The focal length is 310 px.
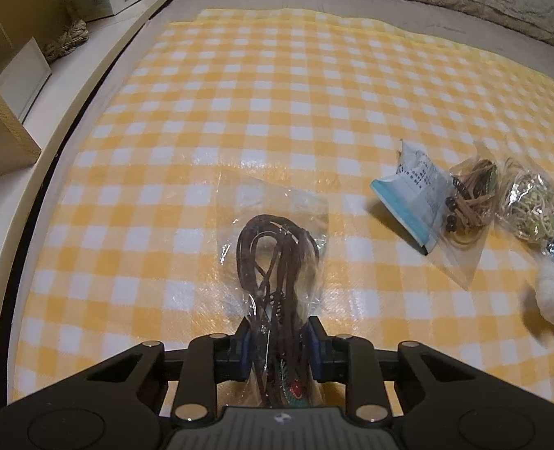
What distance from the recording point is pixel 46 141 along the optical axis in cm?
23.4

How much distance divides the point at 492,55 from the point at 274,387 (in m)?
0.642

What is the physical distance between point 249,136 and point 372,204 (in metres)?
0.118

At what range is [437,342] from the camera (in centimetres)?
16.6

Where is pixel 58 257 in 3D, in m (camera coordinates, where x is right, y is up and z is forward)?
(-0.167, -0.021, 0.190)

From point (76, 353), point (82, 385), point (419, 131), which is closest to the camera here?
point (82, 385)

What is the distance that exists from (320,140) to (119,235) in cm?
18.1

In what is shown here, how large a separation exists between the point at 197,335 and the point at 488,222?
0.248m

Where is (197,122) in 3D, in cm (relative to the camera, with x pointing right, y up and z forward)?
(-7.2, 9.5, 26.5)

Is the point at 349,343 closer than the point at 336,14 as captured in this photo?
Yes

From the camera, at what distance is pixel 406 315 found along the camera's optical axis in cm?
17.7

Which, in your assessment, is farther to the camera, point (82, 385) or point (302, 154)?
point (302, 154)

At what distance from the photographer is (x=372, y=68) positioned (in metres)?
0.344

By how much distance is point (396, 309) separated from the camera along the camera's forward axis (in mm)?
179

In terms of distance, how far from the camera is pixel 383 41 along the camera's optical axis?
15.40 inches

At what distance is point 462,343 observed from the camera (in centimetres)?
16.5

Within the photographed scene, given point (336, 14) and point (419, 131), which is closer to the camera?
point (419, 131)

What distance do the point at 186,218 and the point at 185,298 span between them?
59 mm

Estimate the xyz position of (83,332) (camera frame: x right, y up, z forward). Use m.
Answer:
(-0.128, -0.068, 0.162)

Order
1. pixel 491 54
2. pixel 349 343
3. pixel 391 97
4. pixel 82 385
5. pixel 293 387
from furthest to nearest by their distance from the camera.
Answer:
pixel 491 54, pixel 391 97, pixel 293 387, pixel 349 343, pixel 82 385

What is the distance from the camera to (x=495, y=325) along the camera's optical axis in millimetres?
172

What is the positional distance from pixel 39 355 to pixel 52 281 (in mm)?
57

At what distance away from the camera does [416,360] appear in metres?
0.080
